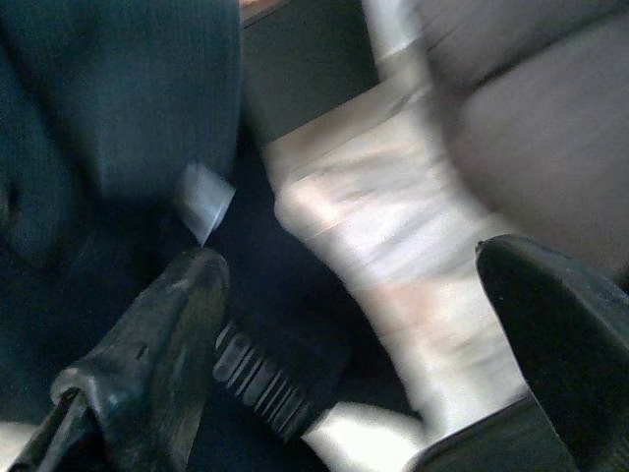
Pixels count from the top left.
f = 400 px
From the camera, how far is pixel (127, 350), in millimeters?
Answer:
Roughly 62 mm
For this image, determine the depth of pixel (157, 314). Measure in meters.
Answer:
Roughly 0.067 m
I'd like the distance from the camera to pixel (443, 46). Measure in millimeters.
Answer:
Roughly 642 mm
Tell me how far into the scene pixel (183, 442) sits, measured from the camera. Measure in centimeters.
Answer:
Roughly 7.0 cm
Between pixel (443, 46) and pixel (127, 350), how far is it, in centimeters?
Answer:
Roughly 70.2 cm
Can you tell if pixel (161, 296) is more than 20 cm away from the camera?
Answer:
No
